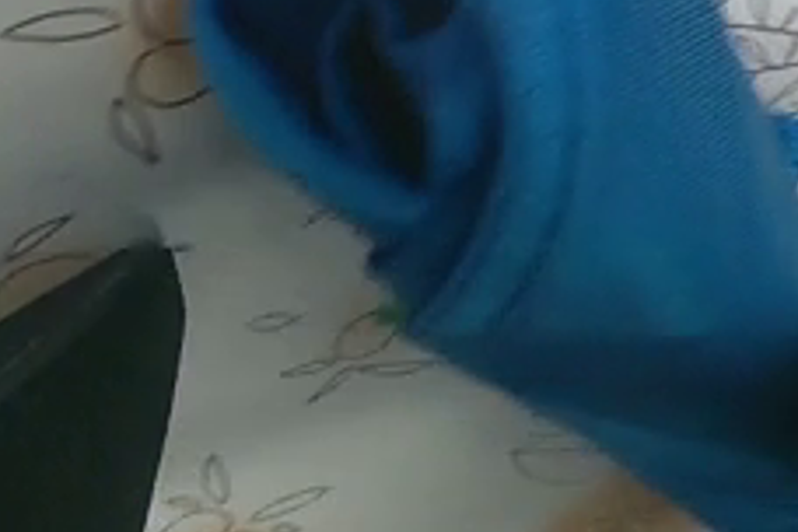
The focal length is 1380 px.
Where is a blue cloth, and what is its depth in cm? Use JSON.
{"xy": [456, 15], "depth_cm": 12.0}
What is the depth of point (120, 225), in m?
0.145
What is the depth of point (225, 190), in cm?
14.9
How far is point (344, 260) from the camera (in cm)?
16.5
